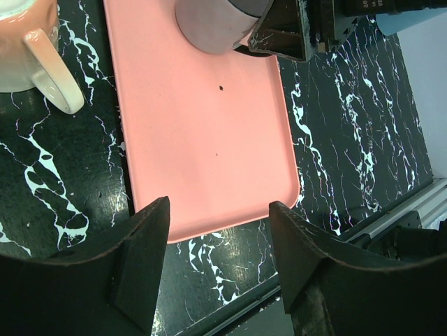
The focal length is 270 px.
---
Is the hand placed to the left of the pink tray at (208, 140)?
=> no
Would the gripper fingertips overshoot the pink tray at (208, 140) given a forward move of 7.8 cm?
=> no
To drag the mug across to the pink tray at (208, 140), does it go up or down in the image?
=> down
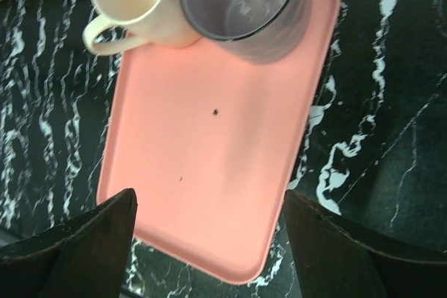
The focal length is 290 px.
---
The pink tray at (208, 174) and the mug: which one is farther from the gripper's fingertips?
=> the mug
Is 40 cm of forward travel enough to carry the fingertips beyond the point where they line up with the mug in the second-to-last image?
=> yes
